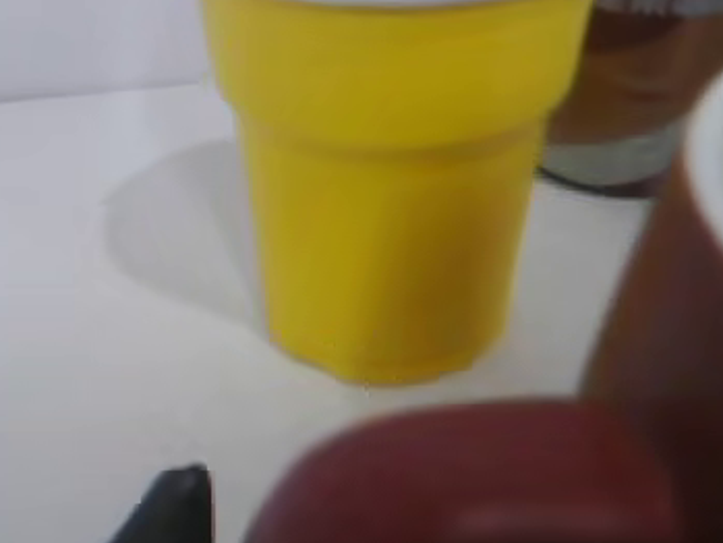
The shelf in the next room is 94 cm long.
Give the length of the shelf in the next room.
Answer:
The shelf in the next room is 94 cm long.
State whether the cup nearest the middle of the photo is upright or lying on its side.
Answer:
The cup is upright.
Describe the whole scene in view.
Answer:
A cup stands on a pale, smooth surface and casts a soft shadow to its left. Parts of other rounded, brownish items show at the right, and a dark red rounded object fills part of the bottom edge. The picture is rather blurry, and a small dark shape shows at the lower left.
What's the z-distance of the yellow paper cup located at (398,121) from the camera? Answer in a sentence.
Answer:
I'd estimate 14.9 centimeters.
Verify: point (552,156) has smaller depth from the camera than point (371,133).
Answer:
nope
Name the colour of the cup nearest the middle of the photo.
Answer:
The cup is yellow.
